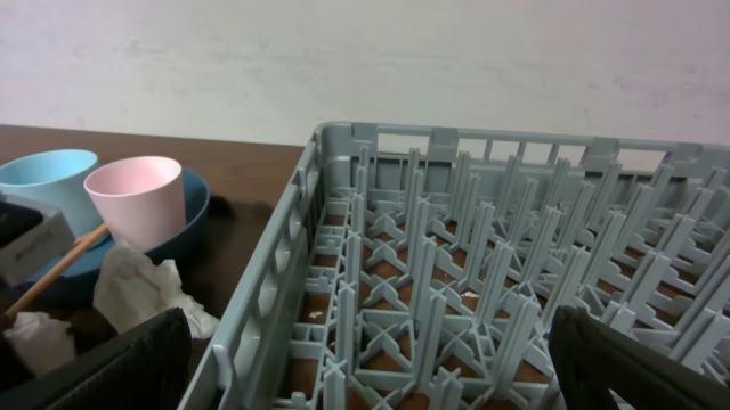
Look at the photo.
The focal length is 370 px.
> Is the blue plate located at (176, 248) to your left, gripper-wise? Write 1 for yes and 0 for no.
1
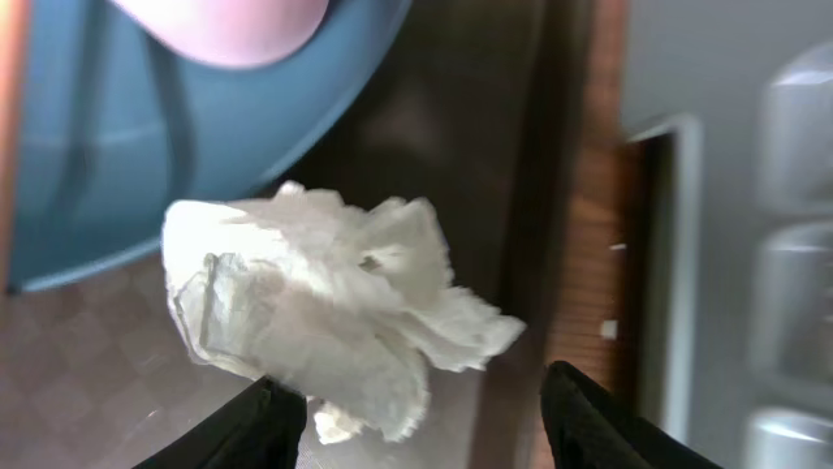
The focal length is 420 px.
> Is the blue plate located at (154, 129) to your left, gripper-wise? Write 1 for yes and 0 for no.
1
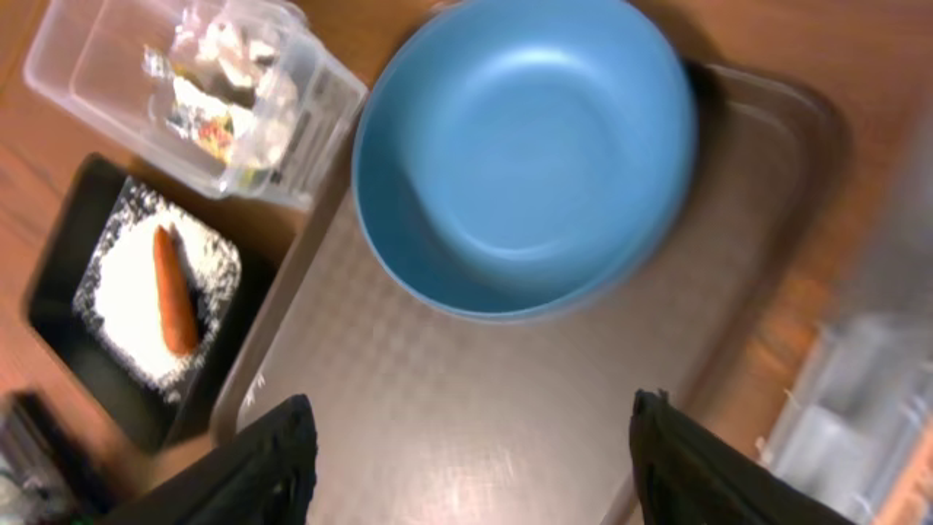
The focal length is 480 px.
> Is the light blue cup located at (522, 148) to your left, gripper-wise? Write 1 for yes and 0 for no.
0
